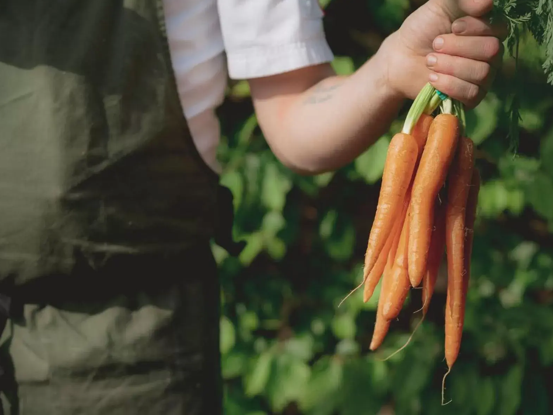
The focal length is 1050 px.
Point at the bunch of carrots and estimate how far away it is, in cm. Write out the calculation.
Pixel: (425, 216)
Endpoints: (400, 349), (435, 90)
Apparent size = sqrt((435 - 400)^2 + (349 - 90)^2) = 261 px
Physical size: about 22.3 cm
Distance = focal length * physical size / apparent size = 1050 * 22.3 / 261 = 89.7 cm
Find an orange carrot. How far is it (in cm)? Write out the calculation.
Pixel: (458, 217)
Endpoints: (452, 312), (463, 137)
Apparent size = sqrt((463 - 452)^2 + (312 - 137)^2) = 175 px
Physical size: about 14.9 cm
Distance = focal length * physical size / apparent size = 1050 * 14.9 / 175 = 89.4 cm
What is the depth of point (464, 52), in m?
0.780
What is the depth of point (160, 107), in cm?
93.5
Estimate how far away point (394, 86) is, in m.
0.849
